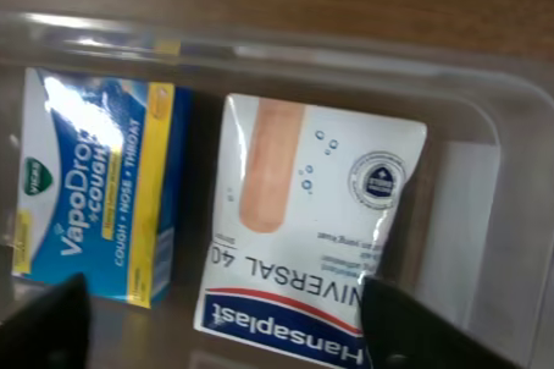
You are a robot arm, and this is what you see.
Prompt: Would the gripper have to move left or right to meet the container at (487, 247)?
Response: Right

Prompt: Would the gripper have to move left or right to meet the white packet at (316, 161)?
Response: Right

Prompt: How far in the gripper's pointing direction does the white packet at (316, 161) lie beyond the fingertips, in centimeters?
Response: 7.2 cm

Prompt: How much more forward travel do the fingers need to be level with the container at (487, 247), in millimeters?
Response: 81 mm

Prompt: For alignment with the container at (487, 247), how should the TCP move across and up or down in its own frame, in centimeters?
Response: 12.1 cm right and 5.1 cm down

